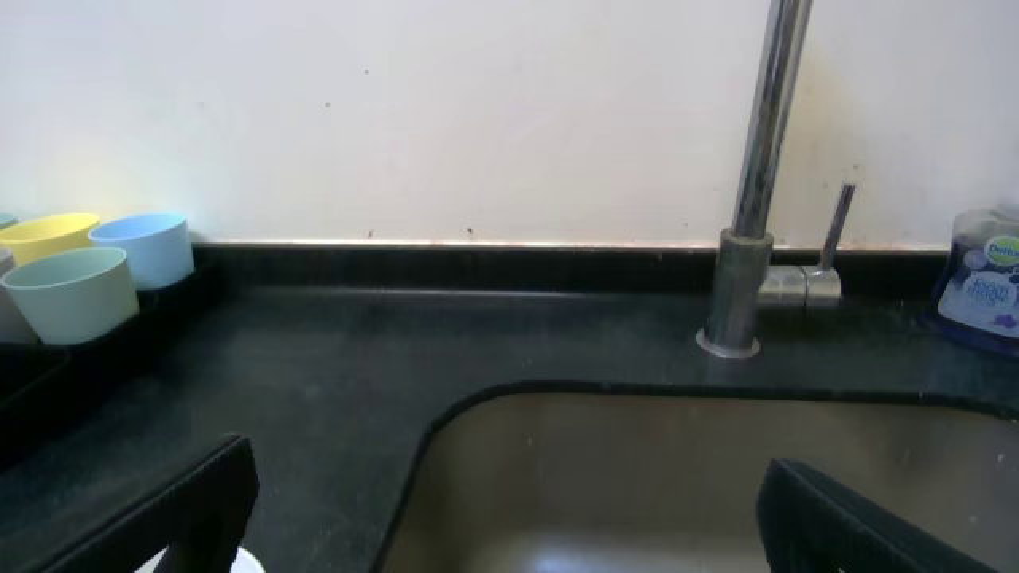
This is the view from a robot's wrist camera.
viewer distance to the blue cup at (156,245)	45.7 cm
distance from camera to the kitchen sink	31.2 cm
